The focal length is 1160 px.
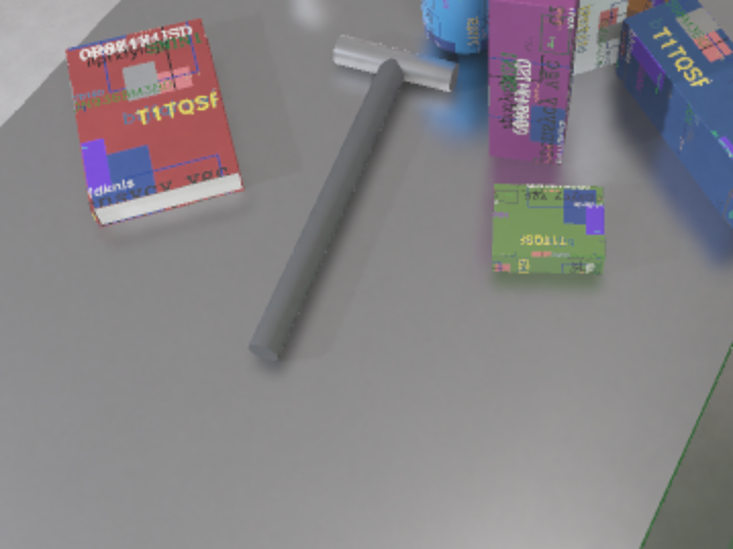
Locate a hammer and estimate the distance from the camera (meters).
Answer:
(344, 176), 0.967 meters

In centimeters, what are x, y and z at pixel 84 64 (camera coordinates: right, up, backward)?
(-24.6, 18.7, -104.5)

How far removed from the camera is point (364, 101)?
39.68 inches

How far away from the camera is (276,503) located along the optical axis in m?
0.865

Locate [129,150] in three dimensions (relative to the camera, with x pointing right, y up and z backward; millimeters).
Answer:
(-197, 106, -995)

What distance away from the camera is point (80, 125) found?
3.322 ft

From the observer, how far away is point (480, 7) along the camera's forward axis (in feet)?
3.253

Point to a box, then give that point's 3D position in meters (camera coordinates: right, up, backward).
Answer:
(548, 229), at (0.146, 0.036, -0.920)

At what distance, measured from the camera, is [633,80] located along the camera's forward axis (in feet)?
3.256

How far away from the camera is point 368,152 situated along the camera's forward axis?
38.86 inches

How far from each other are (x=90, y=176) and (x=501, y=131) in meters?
0.341

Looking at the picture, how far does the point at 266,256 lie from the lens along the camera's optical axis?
966mm

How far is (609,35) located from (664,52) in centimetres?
6.9

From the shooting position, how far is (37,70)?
2311 mm

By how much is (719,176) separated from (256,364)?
399mm

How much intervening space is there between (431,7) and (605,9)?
15.4 centimetres
